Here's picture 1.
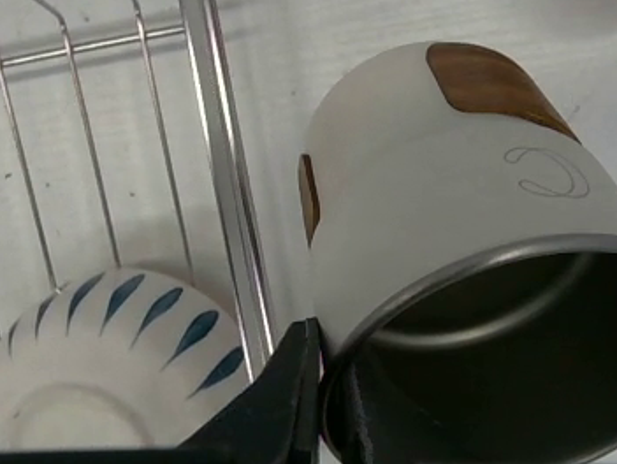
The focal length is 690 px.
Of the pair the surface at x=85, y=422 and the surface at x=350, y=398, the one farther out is the surface at x=85, y=422.
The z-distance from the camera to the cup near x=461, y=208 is 11.5 cm.
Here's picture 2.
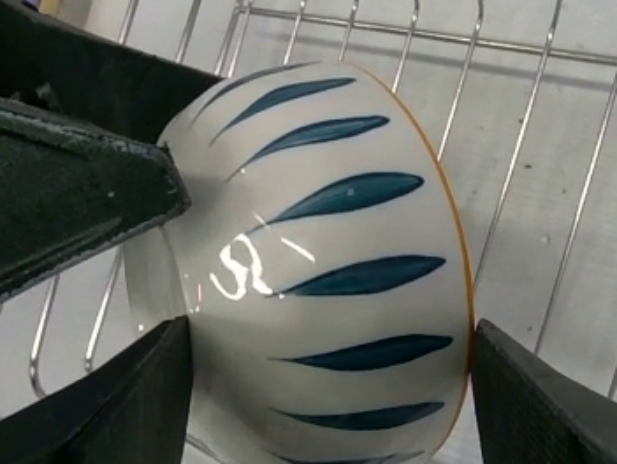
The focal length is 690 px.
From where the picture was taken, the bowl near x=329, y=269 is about 13.5 cm away.
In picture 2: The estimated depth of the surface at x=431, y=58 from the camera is 32.8 cm.
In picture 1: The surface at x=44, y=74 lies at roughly 29.7 cm from the camera.
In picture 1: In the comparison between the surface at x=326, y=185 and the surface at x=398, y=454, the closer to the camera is the surface at x=398, y=454.
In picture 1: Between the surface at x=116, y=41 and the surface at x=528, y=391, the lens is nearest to the surface at x=528, y=391.
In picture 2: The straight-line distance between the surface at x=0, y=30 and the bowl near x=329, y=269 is 14.8 cm.
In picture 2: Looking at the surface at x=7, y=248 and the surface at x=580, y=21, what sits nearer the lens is the surface at x=7, y=248.
